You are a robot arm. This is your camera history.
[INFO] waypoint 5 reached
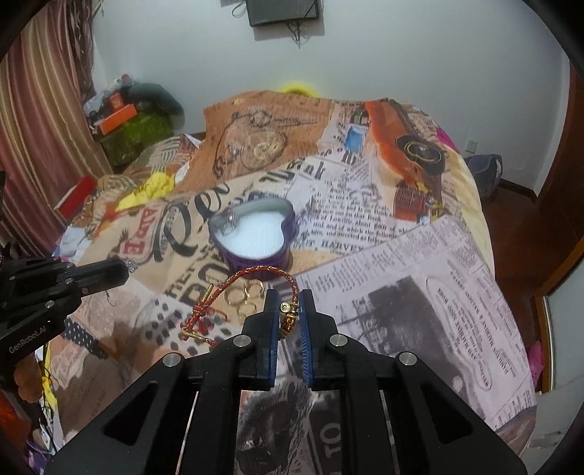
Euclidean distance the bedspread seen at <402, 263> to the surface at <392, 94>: 1315 millimetres
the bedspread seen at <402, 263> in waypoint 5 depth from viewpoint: 214 millimetres
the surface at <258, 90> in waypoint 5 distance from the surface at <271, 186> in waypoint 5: 600 millimetres
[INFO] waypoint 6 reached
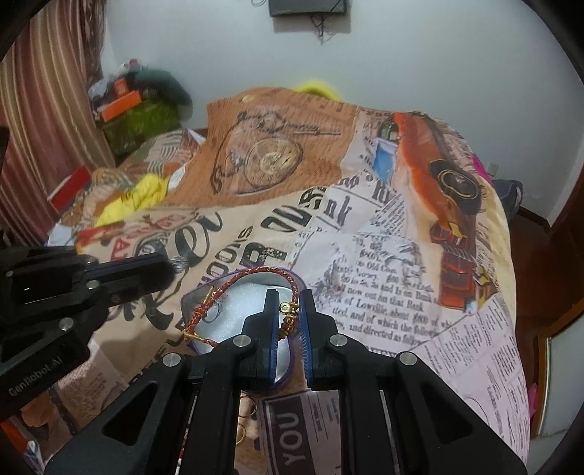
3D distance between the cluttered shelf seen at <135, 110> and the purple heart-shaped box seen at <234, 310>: 1526 millimetres
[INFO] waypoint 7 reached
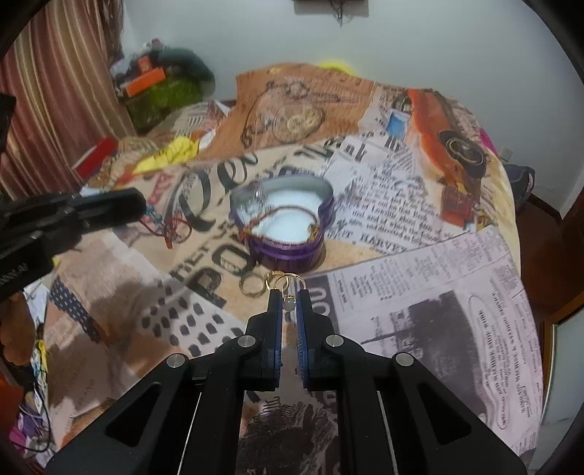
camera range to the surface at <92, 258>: 215 millimetres
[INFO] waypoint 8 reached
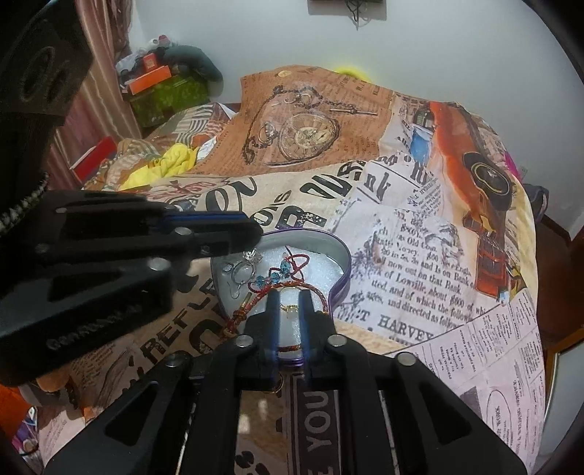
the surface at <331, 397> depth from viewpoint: 119 millimetres
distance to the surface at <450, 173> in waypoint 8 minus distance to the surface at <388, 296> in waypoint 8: 185 millimetres
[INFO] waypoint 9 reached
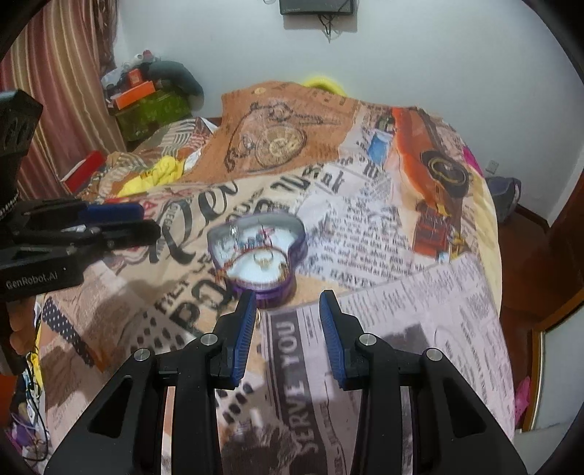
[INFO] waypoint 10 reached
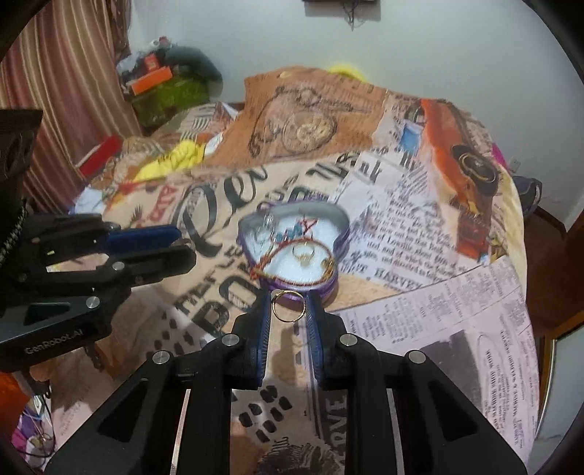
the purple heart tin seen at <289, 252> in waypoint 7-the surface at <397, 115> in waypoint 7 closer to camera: the purple heart tin seen at <289, 252> in waypoint 7
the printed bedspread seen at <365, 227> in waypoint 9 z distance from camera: 254 millimetres
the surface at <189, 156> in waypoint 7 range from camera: 555 millimetres
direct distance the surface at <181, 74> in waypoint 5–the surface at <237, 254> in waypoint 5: 1688 millimetres
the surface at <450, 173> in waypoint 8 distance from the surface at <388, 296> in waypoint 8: 360 millimetres
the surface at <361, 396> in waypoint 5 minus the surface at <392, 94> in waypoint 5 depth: -972 millimetres
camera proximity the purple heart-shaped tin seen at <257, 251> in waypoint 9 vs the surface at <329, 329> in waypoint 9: the surface at <329, 329> in waypoint 9
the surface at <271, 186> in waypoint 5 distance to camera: 315 millimetres
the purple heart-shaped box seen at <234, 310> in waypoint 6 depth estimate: 169 millimetres
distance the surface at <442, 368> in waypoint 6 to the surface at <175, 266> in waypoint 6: 213 millimetres
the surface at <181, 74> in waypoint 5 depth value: 1166 millimetres
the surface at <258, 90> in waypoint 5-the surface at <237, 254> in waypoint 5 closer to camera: the surface at <237, 254> in waypoint 5
